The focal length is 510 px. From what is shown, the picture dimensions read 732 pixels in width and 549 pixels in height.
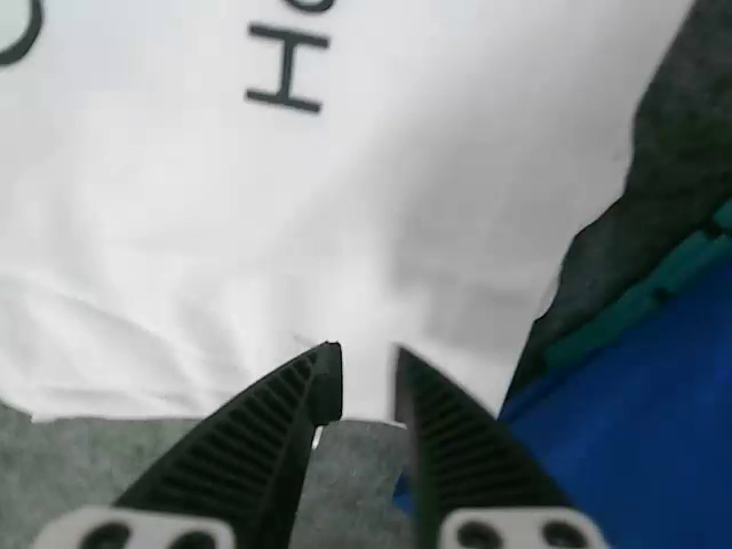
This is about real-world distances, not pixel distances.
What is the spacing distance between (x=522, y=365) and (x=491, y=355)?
0.037 feet

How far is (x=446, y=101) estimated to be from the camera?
5.37 inches

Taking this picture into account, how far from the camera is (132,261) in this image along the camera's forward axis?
0.16 m

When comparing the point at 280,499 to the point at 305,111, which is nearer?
the point at 280,499

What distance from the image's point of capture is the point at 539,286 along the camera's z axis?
0.530 feet

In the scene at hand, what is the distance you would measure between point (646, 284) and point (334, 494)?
14.1cm

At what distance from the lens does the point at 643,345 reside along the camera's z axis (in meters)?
0.14

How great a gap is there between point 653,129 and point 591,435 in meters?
0.08

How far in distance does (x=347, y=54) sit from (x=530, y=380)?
11.9cm

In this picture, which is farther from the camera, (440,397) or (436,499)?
(440,397)

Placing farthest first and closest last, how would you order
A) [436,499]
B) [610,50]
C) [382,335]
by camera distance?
[382,335] → [610,50] → [436,499]

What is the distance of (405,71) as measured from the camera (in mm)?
133

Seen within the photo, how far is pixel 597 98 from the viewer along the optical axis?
0.14 meters

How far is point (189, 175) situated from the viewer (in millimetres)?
148

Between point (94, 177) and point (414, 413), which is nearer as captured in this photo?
point (414, 413)

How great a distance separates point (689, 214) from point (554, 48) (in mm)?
63

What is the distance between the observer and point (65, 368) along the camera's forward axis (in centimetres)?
18.3

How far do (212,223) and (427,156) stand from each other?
67 millimetres

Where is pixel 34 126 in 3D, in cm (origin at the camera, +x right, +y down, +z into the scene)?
(-9.5, -4.1, 14.3)

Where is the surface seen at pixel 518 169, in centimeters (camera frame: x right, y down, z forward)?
(3.9, -3.0, 14.4)

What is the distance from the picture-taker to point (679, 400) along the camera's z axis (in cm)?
13.8

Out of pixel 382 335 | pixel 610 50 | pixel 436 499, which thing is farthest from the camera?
pixel 382 335

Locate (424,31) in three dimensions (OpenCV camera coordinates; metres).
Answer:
(0.012, -0.061, 0.128)
